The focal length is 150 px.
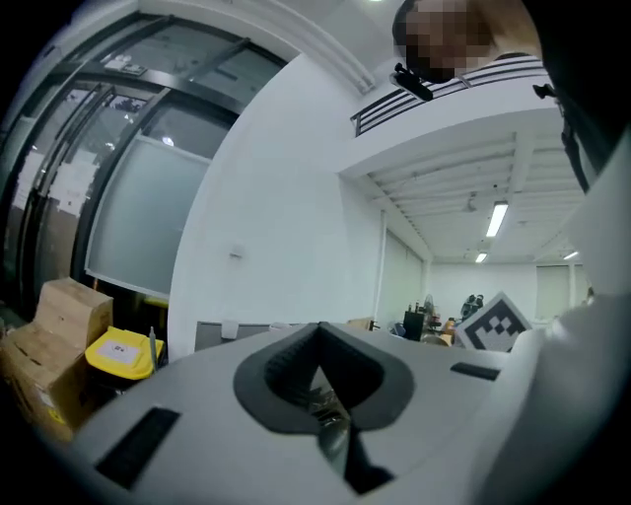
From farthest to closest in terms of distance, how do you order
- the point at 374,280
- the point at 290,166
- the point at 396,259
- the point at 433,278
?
the point at 433,278 > the point at 396,259 > the point at 374,280 > the point at 290,166

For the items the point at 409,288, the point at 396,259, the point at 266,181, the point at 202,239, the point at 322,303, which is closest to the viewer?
the point at 202,239

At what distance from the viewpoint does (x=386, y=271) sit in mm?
2610

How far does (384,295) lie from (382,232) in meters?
1.173

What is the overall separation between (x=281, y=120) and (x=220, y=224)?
1.111 metres

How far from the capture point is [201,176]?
962 millimetres

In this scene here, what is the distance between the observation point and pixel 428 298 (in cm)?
304.3

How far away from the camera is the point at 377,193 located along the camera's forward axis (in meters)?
1.985

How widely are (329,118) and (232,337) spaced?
2311 mm

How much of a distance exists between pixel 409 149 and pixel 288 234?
1.262 m

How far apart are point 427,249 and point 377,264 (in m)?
3.314

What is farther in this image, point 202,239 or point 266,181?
point 266,181

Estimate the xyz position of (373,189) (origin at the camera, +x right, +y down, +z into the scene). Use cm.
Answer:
(74.7, -86.0, 192.4)

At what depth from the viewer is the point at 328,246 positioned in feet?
4.727

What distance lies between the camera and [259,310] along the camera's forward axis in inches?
39.04

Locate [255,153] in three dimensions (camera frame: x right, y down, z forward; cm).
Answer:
(-49.0, -75.5, 97.1)

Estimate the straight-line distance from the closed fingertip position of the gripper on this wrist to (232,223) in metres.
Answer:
1.001

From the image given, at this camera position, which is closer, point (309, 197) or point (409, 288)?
point (309, 197)

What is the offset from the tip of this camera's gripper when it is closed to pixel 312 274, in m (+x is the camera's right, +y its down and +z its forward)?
(-0.074, 0.154, 1.189)

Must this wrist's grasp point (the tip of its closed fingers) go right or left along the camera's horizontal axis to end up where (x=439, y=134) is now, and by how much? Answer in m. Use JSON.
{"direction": "right", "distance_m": 0.900}

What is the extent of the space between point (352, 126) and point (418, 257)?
412.5 centimetres

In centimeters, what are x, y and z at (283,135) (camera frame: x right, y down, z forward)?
(-32.4, -103.9, 111.5)

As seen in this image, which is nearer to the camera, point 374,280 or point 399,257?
point 374,280

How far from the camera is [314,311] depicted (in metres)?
1.302

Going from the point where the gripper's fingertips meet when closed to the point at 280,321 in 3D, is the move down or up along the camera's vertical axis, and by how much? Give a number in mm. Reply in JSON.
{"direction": "down", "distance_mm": 498}

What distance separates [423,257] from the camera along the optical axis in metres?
4.375

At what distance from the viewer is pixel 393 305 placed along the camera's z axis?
112.36 inches
